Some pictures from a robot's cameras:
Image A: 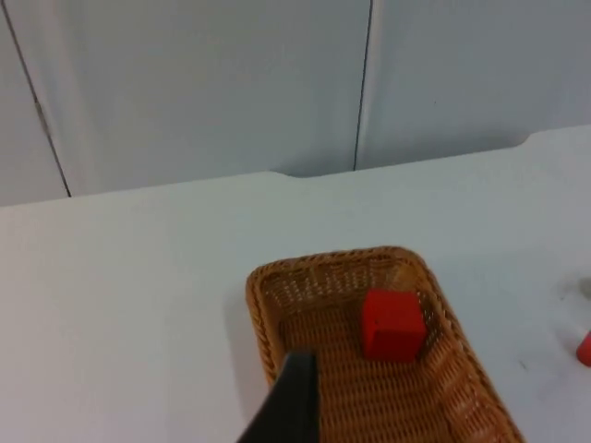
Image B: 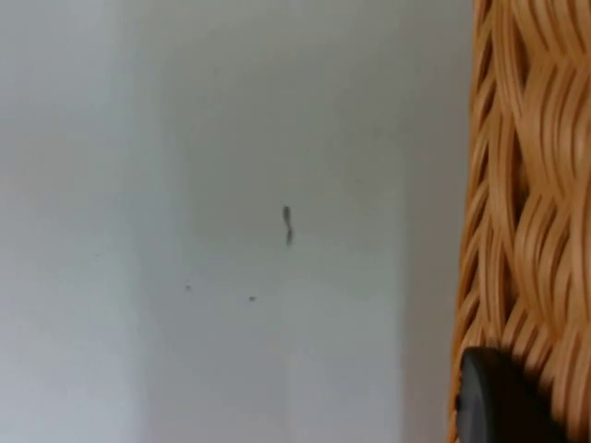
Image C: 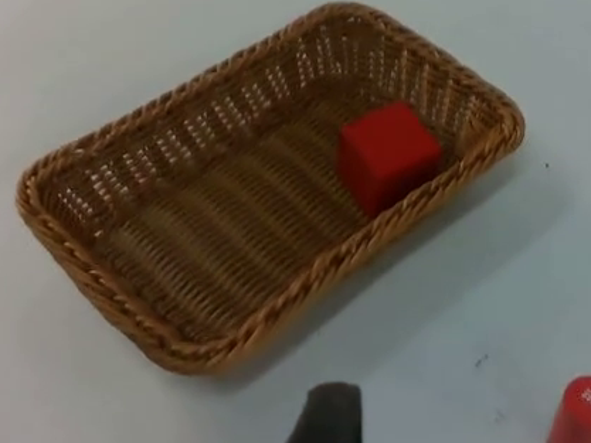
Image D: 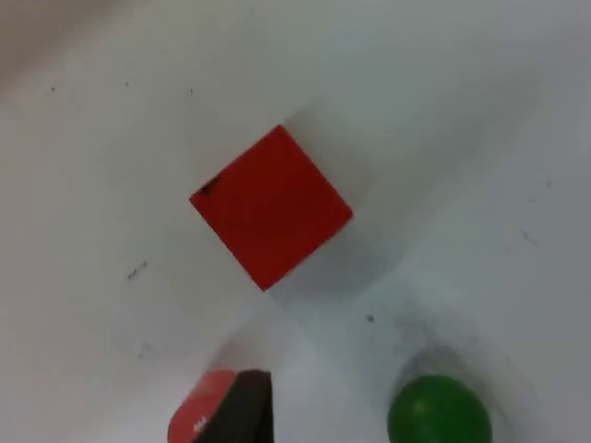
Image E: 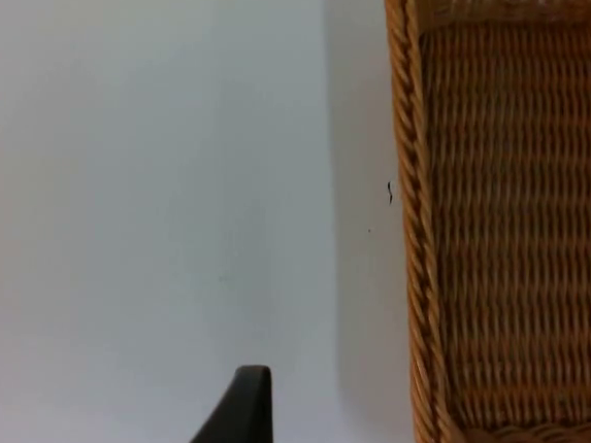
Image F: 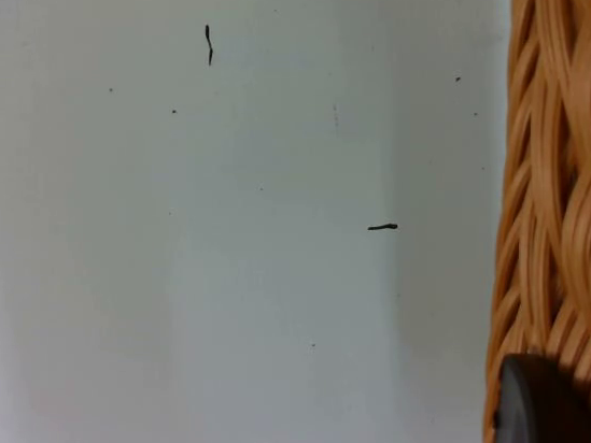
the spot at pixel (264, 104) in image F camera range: 24.8 cm
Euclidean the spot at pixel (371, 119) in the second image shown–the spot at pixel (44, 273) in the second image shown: 11.1 cm
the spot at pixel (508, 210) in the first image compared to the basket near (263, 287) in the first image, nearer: the basket near (263, 287) in the first image
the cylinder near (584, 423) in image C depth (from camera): 42.2 cm
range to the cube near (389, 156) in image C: 53.7 cm
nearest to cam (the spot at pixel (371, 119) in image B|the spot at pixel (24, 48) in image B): the spot at pixel (24, 48) in image B
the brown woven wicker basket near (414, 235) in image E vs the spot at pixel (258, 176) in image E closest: the brown woven wicker basket near (414, 235) in image E
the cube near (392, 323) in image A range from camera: 52.9 cm
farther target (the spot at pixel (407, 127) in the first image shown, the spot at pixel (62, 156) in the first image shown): the spot at pixel (407, 127) in the first image shown
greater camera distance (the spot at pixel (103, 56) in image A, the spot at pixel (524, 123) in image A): the spot at pixel (524, 123) in image A
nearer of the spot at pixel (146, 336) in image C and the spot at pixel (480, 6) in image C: the spot at pixel (146, 336) in image C
